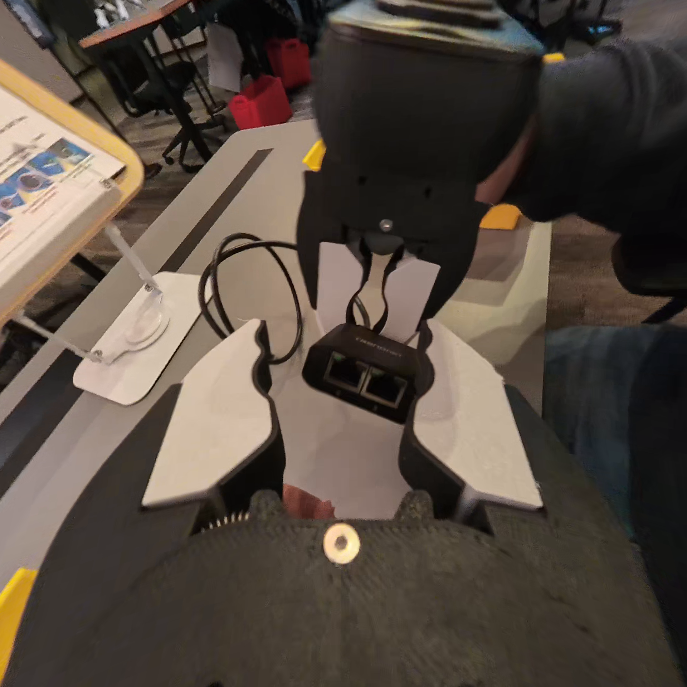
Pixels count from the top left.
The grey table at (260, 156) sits 26.7 inches from the camera.
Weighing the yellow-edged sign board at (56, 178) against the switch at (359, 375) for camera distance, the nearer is the switch.
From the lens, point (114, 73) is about 80.6 inches away.
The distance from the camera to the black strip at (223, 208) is 23.6 inches.
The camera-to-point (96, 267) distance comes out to 68.6 inches.
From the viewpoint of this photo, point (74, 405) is 16.4 inches away.
